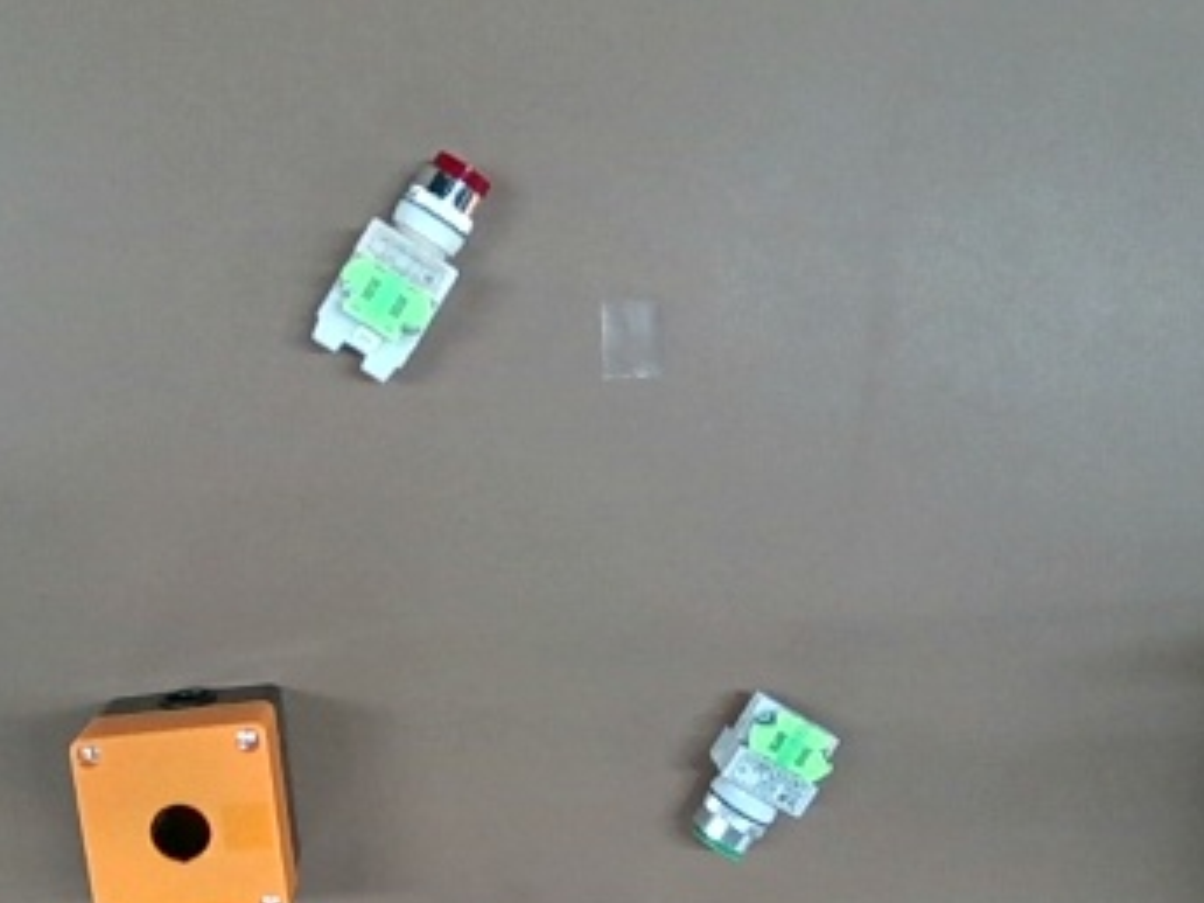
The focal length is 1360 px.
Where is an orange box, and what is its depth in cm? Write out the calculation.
Pixel: (180, 771)
Endpoints: (81, 822), (287, 800)
Apparent size = √((287 - 81)² + (822 - 800)²) = 207 px
True size ≈ 7.5 cm
Depth = focal length × true size / apparent size = 1360 × 7.5 / 207 = 49.3 cm
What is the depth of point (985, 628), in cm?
55.6
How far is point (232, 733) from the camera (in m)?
0.49
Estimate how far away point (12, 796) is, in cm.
55.4
